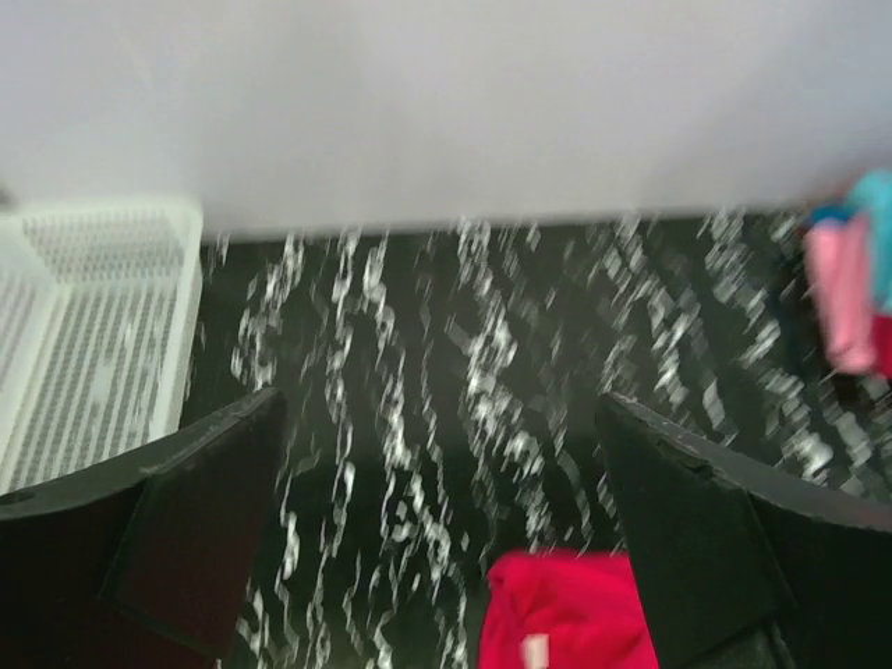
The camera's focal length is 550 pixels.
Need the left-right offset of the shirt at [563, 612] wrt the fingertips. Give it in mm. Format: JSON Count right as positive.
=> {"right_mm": 103}
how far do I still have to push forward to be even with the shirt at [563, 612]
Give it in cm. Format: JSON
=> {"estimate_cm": 4.4}
